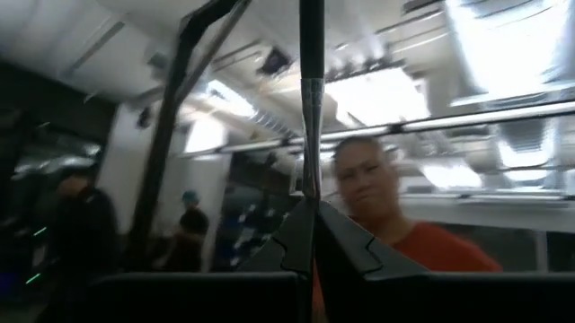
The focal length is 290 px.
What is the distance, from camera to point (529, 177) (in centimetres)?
304.1

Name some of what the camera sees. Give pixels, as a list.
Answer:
- orange shirt (422, 251)

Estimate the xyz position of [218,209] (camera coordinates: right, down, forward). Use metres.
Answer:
(-0.949, 0.606, 3.906)

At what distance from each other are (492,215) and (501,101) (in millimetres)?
1908

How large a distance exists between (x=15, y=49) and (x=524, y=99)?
15.224 feet

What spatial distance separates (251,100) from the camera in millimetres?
3070

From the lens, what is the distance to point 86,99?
11.574 ft

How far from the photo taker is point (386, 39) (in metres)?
1.952

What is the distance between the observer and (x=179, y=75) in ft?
2.214

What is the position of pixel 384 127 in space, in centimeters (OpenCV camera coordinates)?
(84.9, -32.6, 258.8)

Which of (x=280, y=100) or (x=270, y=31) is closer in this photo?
(x=270, y=31)

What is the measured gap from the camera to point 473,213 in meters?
3.432

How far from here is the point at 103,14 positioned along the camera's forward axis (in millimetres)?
2480

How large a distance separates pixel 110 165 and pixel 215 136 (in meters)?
1.306

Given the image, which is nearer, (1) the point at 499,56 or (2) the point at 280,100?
(1) the point at 499,56

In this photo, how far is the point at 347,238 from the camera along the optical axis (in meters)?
0.075

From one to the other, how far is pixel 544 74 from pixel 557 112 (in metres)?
0.254

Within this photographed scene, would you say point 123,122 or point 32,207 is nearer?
point 32,207
